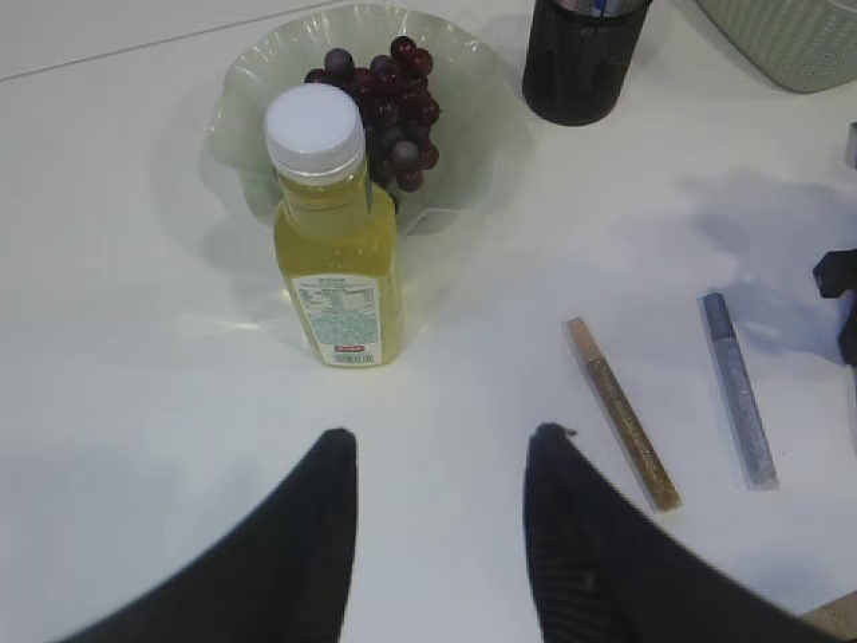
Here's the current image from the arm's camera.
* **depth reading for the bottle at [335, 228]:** 306 mm.
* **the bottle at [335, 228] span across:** 58 mm.
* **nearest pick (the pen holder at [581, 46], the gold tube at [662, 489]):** The gold tube.
